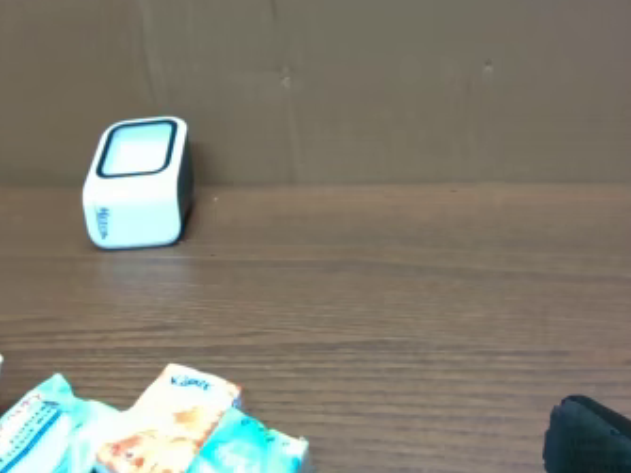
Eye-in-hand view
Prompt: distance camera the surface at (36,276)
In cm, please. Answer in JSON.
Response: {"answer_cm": 52.8}

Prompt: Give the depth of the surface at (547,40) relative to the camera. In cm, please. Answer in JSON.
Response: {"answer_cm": 54.0}

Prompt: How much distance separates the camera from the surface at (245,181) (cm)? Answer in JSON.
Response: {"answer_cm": 67.1}

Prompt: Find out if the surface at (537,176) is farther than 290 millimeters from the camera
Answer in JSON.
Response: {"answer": true}

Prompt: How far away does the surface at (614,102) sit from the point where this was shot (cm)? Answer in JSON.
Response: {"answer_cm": 55.5}

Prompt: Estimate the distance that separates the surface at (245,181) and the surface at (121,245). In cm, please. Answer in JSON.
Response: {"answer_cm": 16.9}

